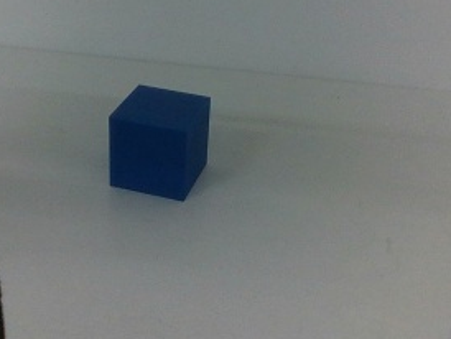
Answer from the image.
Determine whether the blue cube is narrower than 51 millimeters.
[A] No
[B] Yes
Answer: [A]
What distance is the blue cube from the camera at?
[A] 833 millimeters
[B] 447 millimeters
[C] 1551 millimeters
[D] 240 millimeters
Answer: [B]
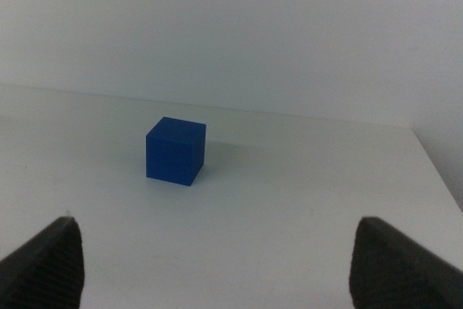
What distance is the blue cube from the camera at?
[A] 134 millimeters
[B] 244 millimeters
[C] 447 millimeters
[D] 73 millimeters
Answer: [C]
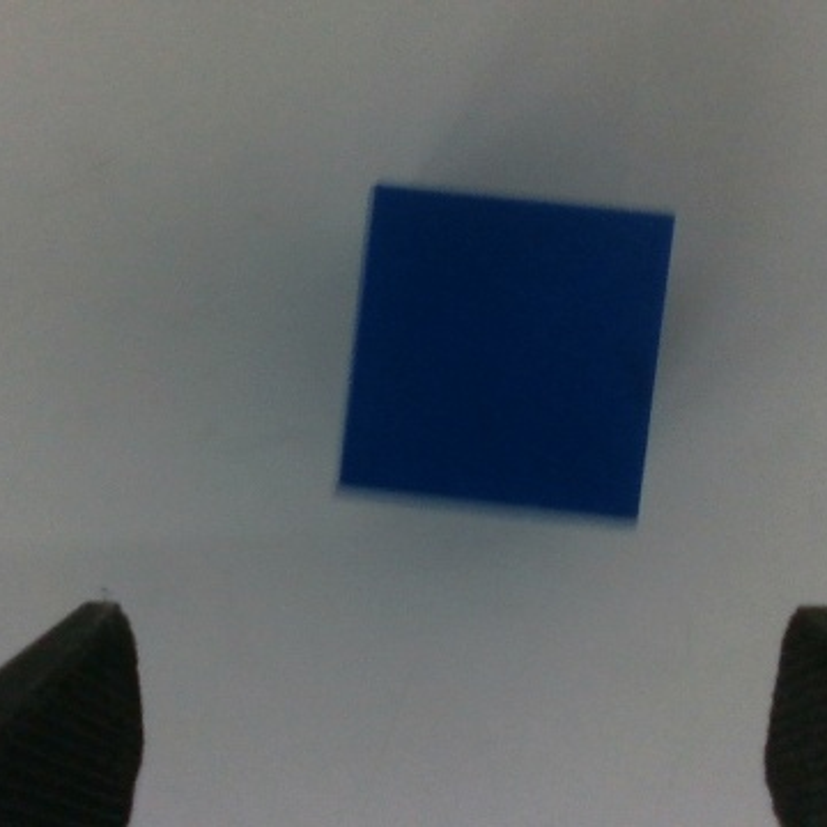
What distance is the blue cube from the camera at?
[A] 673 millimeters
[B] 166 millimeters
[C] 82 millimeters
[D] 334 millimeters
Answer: [B]
